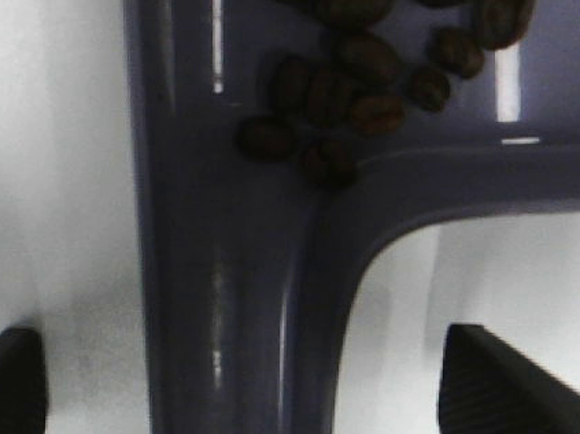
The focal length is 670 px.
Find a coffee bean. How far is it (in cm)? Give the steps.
Location: (380, 8)
Edge pixels: (317, 2), (394, 2)
Span in pixels = 394 - 317 = 77 px
Physical span ~ 1.4 cm
Distance from the camera = focal length * physical span / span in pixels = 670 * 1.4 / 77 = 12.2 cm
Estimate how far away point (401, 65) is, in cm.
12.4
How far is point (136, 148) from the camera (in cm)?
12.2
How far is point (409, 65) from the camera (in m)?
0.127
